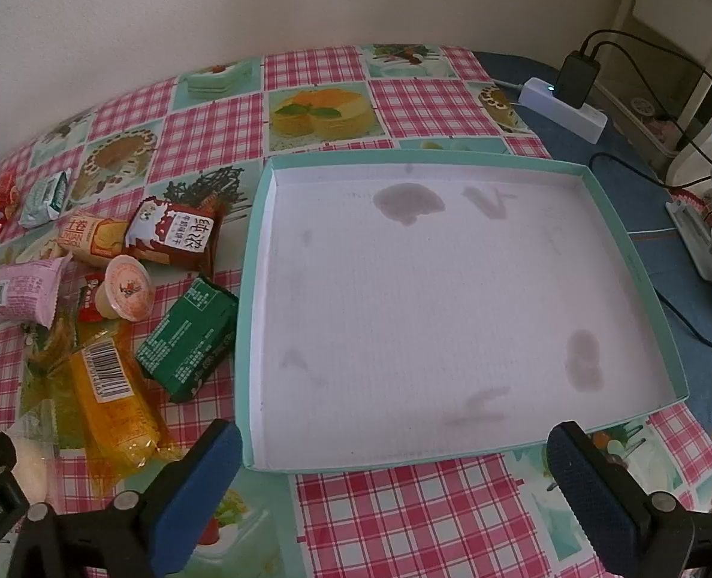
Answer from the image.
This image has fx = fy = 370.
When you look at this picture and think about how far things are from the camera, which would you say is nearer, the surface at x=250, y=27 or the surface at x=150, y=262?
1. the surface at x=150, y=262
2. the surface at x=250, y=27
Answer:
1.
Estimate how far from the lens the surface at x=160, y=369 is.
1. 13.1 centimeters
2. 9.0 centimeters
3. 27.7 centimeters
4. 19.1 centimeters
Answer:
4.
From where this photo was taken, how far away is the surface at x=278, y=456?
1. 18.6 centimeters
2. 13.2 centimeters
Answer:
1.
